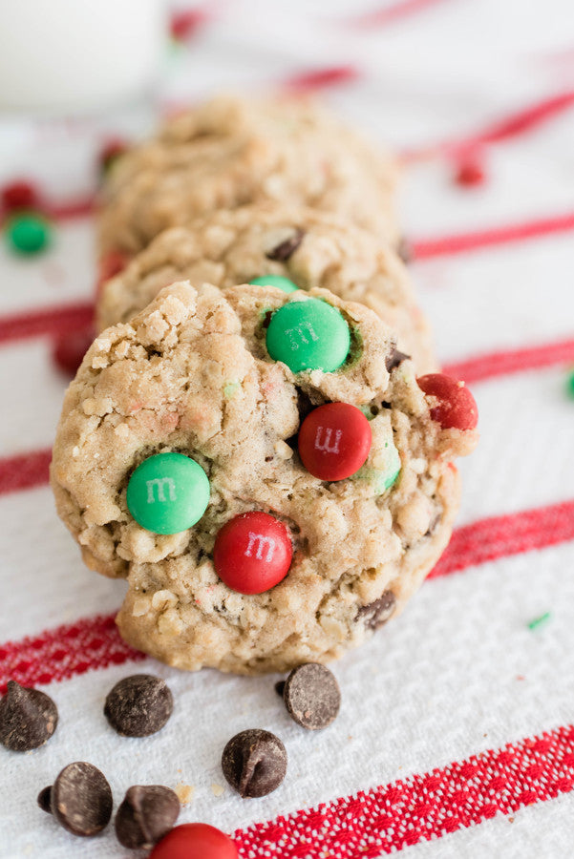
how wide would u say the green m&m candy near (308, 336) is That'd be about 0.5 in.
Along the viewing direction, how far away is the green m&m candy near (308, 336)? Maybe 7.8 in.
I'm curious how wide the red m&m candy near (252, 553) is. Roughly 0.5 in.
